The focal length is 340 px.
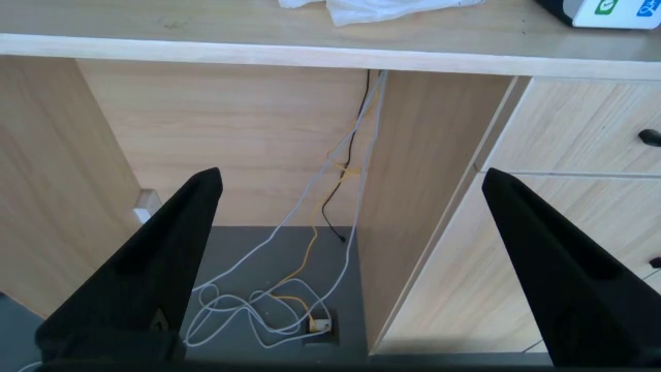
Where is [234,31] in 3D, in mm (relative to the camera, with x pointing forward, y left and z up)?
(303, 84, 138)

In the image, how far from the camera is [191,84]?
885 mm

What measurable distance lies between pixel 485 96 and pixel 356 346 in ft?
3.00

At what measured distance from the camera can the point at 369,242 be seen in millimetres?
1068

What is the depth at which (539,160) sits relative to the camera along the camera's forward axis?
40.4 centimetres

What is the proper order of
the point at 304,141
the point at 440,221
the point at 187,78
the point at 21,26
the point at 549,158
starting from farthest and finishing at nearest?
the point at 304,141 → the point at 187,78 → the point at 440,221 → the point at 549,158 → the point at 21,26

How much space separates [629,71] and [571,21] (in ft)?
0.27

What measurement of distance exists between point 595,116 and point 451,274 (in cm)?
34.8

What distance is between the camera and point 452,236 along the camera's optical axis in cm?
52.3

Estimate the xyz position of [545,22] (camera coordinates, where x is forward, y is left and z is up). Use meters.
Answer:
(0.368, -0.224, 0.176)

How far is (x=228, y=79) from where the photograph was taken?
2.878ft

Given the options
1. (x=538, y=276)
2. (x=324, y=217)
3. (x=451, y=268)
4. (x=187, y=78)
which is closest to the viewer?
(x=538, y=276)

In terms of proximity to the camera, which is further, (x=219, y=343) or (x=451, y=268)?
(x=219, y=343)

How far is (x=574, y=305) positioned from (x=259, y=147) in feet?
3.33

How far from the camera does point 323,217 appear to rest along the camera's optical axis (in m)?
1.30

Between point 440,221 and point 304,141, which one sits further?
point 304,141

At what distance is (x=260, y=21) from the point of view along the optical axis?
1.065ft

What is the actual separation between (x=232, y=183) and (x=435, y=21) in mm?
932

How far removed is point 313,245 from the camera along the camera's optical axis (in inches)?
50.75

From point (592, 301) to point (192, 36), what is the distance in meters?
0.31

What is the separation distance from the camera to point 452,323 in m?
0.81

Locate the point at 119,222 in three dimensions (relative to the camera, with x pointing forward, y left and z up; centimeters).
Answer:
(103.1, 63.0, -9.6)

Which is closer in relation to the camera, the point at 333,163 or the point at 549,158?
the point at 549,158
